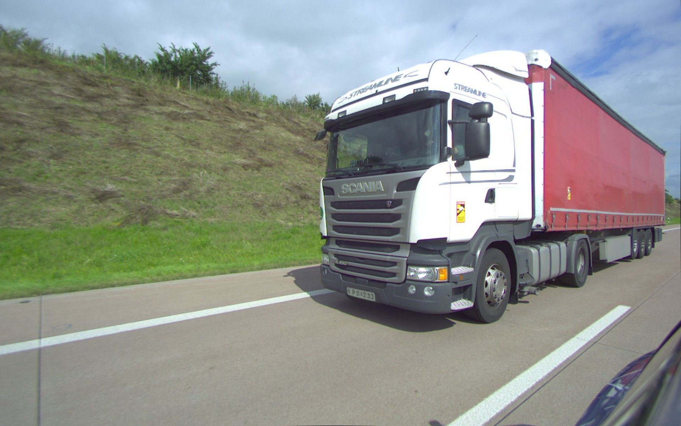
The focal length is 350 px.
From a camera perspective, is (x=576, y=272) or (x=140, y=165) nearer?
(x=576, y=272)

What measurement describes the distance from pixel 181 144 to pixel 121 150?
9.83ft

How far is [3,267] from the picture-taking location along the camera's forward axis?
837cm

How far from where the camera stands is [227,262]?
9.55 metres

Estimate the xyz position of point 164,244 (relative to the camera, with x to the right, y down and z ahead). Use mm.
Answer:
(-5453, 1077, 11219)

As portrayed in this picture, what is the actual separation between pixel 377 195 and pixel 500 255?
6.15 ft

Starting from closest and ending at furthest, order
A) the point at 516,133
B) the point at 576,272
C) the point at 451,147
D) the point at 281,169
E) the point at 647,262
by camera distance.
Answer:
the point at 451,147, the point at 516,133, the point at 576,272, the point at 647,262, the point at 281,169

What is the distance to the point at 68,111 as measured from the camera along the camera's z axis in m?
15.7

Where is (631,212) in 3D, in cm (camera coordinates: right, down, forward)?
(835, 9, 993)

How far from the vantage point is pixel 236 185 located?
637 inches

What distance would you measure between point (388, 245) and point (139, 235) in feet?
30.6

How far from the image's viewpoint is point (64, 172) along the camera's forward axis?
1229 centimetres

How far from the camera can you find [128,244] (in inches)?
419

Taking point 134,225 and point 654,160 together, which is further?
point 654,160

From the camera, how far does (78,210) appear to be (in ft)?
36.5

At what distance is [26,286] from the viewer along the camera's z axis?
6235 mm

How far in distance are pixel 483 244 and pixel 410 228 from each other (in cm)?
98

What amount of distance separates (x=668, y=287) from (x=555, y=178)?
3677 mm

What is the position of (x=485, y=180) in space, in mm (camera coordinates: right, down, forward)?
(1935, -360, 4559)

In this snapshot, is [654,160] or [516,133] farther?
[654,160]

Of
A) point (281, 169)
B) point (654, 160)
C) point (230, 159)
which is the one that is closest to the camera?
point (654, 160)

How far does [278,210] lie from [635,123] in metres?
12.9

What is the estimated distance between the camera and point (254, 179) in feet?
56.8
